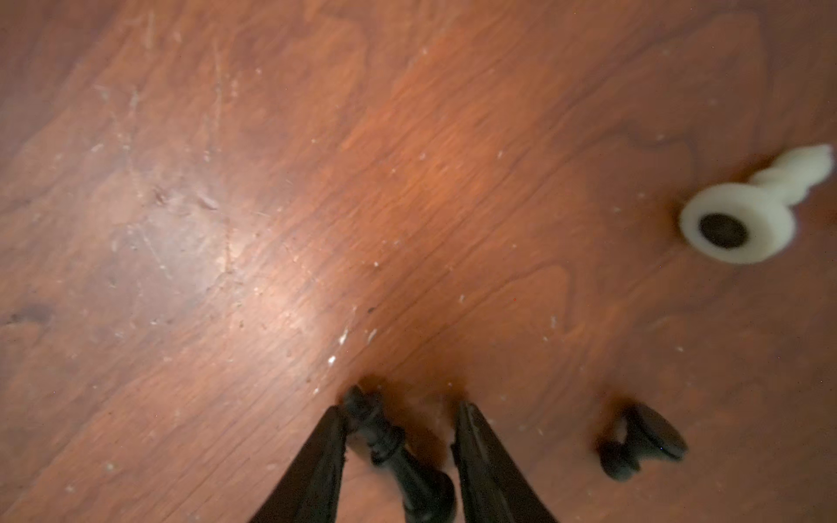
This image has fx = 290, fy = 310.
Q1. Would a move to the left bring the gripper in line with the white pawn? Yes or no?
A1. no

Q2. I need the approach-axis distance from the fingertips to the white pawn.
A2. The white pawn lies ahead of the gripper tips, along the gripper axis, by 0.9 cm.

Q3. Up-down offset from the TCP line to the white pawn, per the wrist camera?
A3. In the end effector frame, the vertical misalignment between the approach axis and the white pawn is 6.3 cm up.

